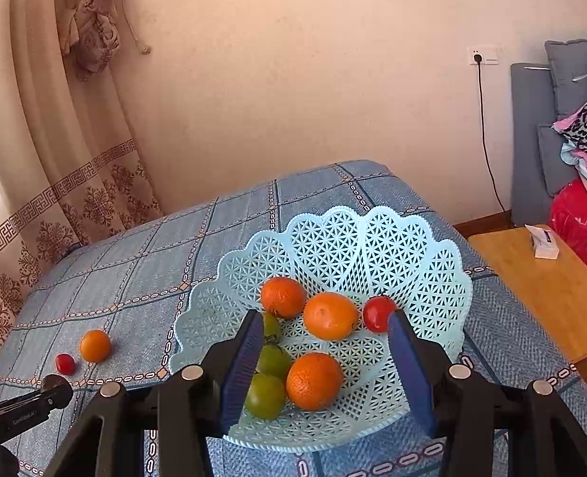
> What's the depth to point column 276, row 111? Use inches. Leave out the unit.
42
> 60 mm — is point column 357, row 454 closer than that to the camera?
no
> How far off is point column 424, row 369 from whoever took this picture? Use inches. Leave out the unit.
3
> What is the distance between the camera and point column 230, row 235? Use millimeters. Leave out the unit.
420
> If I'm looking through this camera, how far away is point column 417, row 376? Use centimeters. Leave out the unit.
8
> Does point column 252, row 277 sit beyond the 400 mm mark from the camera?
no
